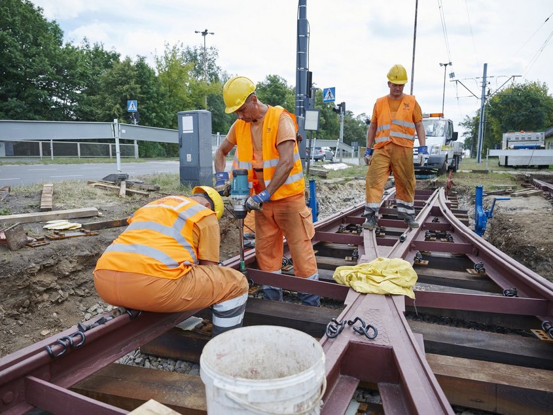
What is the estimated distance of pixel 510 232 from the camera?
6.39 m

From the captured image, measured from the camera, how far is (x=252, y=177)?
141 inches

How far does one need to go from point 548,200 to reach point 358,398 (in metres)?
10.5

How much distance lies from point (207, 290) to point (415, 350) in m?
1.28

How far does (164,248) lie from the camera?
2421 millimetres

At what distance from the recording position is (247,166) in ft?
11.7

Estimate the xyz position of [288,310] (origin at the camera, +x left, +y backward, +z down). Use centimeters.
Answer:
(-10, -323, 83)

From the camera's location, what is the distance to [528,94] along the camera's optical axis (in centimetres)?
3946

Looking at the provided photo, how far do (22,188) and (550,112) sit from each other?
52.9 m

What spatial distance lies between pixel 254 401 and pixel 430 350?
203cm

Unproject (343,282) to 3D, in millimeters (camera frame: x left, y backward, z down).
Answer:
(-542, -3243, 604)

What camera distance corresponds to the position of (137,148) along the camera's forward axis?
1078 inches

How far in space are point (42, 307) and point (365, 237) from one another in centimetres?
362

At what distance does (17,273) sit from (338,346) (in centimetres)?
333

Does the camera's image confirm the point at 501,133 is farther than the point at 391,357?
Yes

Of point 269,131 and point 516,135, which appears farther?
point 516,135

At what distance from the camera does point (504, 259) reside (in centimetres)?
380

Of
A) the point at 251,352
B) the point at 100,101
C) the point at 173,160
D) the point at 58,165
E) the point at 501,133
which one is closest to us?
the point at 251,352

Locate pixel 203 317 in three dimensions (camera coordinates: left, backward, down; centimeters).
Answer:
(60, -325, 90)

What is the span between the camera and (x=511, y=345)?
8.65ft

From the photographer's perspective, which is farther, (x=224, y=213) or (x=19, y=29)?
(x=19, y=29)

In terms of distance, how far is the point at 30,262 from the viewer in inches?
156

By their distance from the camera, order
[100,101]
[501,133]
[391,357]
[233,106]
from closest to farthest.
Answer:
[391,357] → [233,106] → [100,101] → [501,133]
